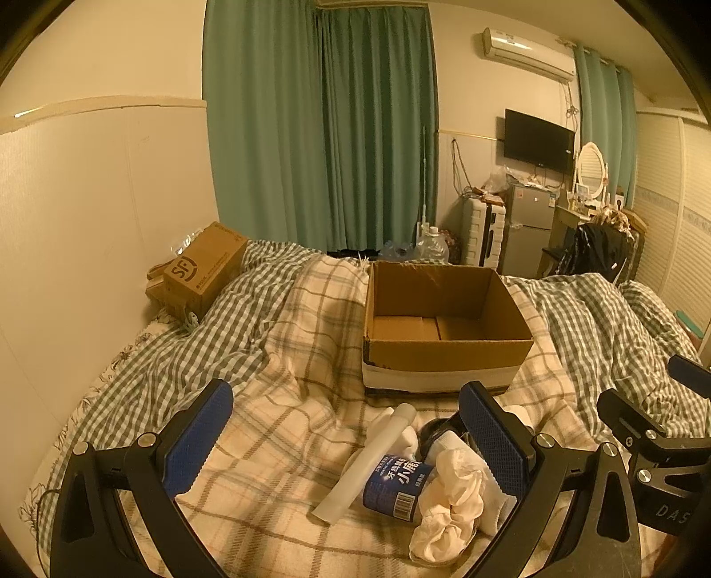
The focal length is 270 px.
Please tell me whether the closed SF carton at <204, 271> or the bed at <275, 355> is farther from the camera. closed SF carton
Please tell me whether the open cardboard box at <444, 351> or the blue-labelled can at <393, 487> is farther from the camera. open cardboard box
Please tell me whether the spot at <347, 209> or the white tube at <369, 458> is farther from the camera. spot at <347, 209>
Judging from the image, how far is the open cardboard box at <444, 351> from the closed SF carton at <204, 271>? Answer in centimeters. 45.6
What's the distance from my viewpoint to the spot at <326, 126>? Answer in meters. 1.917
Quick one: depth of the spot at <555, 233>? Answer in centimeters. 174.5
